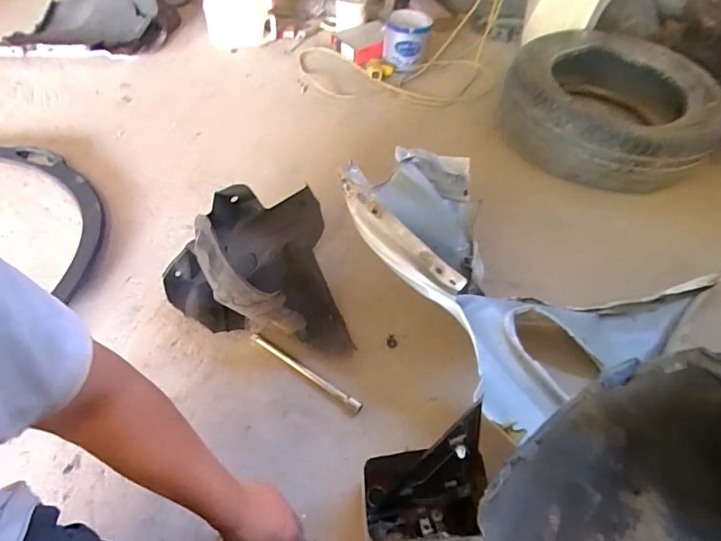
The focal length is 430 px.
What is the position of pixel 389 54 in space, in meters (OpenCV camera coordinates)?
(0.105, -0.780, 1.566)

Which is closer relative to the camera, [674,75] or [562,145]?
[562,145]

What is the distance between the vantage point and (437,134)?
1.33 m

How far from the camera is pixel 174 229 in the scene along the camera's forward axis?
3.236ft

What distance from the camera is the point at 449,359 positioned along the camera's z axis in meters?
0.80

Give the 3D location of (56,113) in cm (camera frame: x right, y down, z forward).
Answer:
(-89.8, -46.5, 129.9)

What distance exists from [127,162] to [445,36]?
141.1 centimetres

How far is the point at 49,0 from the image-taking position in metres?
1.61

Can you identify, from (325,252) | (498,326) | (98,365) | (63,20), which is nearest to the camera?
(98,365)

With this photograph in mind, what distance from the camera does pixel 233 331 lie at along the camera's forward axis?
32.53 inches

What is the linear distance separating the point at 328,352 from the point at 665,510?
53.9cm

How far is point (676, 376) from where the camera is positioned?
0.43 m

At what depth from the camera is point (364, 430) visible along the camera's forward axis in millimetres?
718

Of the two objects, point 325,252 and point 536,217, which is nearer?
point 325,252

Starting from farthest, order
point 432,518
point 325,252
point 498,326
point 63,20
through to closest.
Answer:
point 63,20, point 325,252, point 498,326, point 432,518

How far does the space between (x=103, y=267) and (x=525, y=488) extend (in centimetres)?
91.8

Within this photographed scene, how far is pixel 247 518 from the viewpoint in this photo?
48.5cm

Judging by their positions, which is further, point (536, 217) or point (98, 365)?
point (536, 217)

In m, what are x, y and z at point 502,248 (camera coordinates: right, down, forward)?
(0.409, -0.064, 1.237)

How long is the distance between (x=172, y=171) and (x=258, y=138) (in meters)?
0.30

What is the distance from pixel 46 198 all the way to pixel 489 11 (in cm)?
201.7

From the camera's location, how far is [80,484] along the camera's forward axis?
665mm

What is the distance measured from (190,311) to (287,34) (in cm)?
131.6
